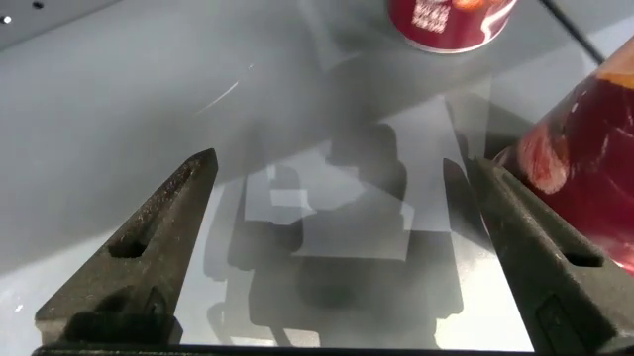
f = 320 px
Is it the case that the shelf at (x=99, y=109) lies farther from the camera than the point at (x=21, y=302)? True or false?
true
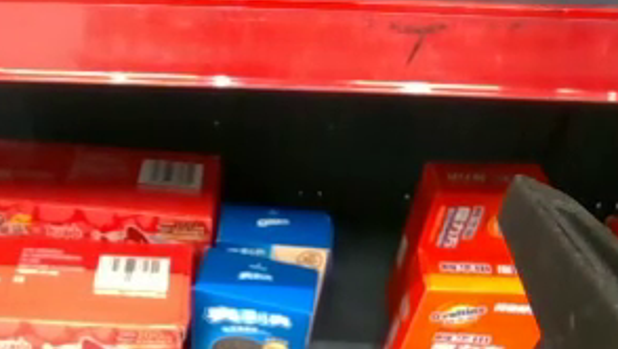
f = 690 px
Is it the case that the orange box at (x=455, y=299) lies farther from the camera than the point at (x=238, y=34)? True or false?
true
